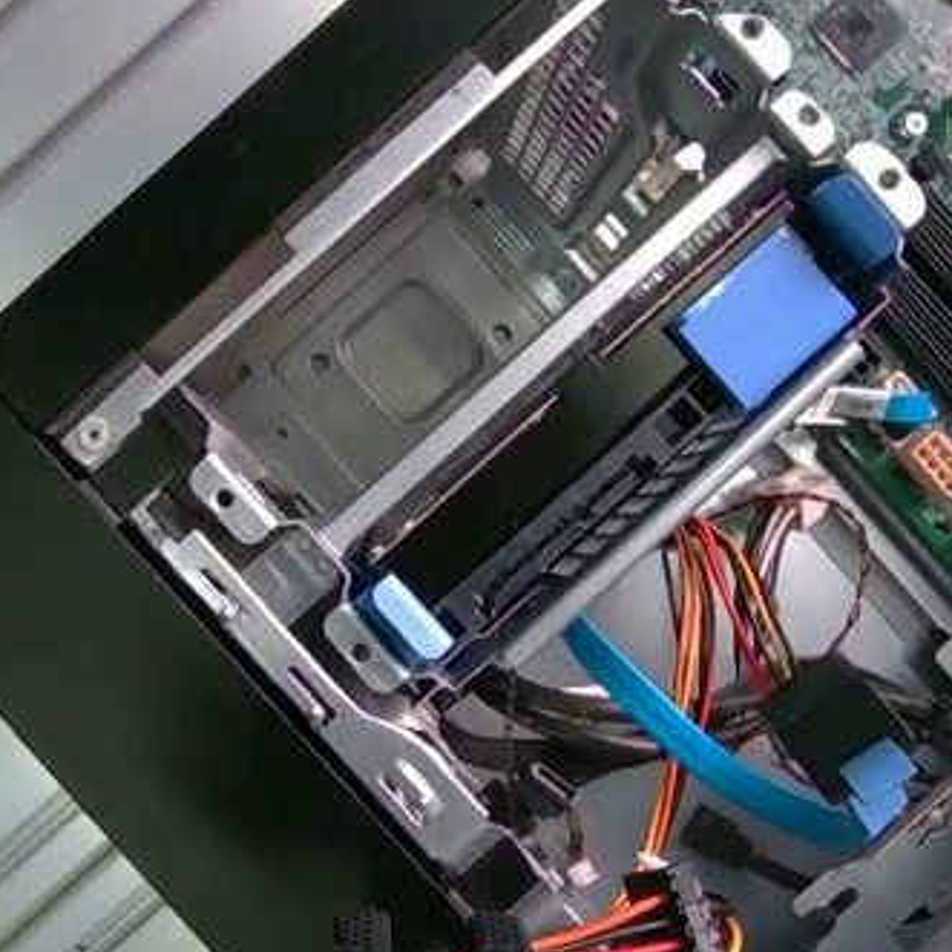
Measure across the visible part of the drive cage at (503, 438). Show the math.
True size ~ 13.7 cm
Opposite edges: (256, 665), (838, 131)
Size in pixels = sqrt((838 - 256)**2 + (665 - 131)**2) = 790 px
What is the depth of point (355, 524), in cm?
20.3
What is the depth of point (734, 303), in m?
0.20
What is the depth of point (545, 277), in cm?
35.2
